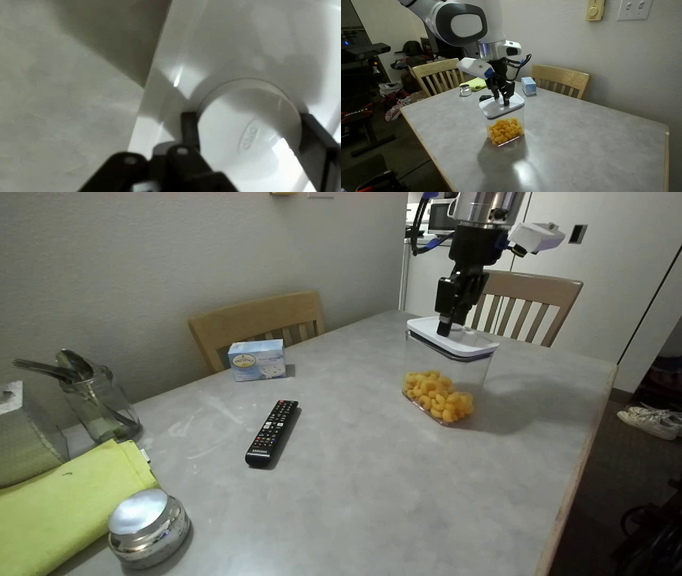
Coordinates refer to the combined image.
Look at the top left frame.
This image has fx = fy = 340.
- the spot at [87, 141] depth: 38 cm
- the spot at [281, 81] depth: 17 cm
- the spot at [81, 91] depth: 35 cm
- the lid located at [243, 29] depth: 16 cm
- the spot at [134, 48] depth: 33 cm
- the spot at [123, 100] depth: 36 cm
